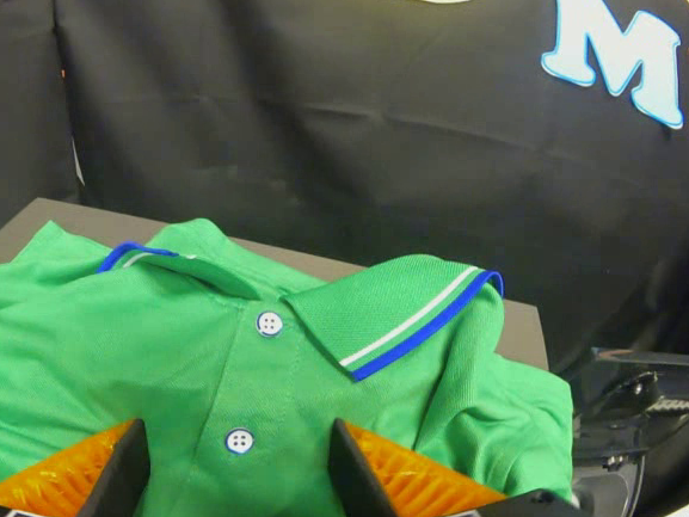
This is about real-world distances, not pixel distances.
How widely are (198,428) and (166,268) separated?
79 millimetres

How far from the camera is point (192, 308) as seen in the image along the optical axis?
0.493 ft

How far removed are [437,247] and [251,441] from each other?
0.75 meters

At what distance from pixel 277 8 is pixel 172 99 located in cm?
27.5

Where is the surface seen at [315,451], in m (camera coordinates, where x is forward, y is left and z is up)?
(0.126, 0.007, -0.080)

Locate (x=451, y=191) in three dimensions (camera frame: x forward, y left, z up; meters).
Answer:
(0.746, -0.217, 0.150)

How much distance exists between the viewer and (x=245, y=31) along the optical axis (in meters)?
0.56

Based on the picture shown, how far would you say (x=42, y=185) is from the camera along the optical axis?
55.0 cm

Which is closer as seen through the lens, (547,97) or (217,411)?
(217,411)

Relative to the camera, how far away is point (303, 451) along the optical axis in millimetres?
124

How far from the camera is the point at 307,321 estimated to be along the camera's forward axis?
0.512 feet

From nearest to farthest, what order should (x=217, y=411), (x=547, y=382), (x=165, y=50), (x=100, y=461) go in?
(x=100, y=461) → (x=217, y=411) → (x=547, y=382) → (x=165, y=50)

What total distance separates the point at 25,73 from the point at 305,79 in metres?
0.49

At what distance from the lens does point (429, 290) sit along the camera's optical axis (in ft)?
0.54

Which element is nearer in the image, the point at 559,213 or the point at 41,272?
the point at 41,272

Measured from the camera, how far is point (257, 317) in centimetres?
15.4

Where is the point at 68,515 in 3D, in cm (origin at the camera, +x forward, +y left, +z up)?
(5.7, 6.3, -7.4)

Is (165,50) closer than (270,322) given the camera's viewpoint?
No

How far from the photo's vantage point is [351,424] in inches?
5.23

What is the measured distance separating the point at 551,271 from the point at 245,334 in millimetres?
859

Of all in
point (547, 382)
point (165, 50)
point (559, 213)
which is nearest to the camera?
point (547, 382)

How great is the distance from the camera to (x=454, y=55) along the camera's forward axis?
0.59m

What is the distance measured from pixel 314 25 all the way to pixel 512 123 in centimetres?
40.1
